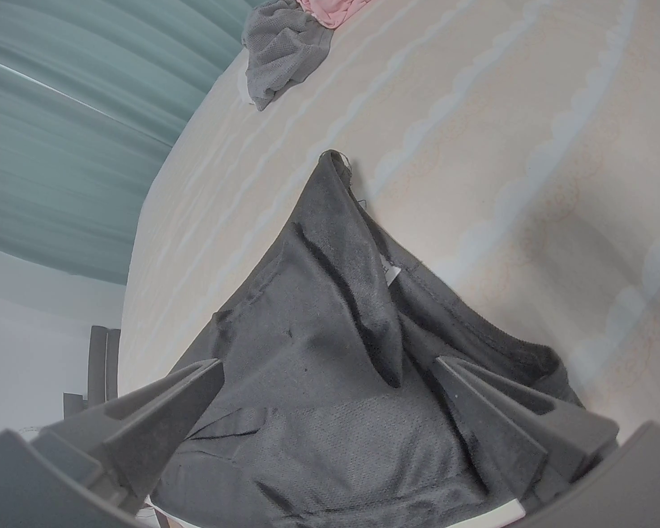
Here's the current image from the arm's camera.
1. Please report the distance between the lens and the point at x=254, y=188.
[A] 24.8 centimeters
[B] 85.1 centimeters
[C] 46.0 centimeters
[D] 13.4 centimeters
A
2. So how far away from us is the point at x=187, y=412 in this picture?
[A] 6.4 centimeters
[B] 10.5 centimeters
A
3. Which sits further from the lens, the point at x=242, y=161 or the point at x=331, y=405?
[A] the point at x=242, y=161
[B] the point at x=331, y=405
A
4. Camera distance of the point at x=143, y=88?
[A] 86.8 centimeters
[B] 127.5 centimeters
A
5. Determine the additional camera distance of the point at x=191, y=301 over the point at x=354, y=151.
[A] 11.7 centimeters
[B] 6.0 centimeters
A
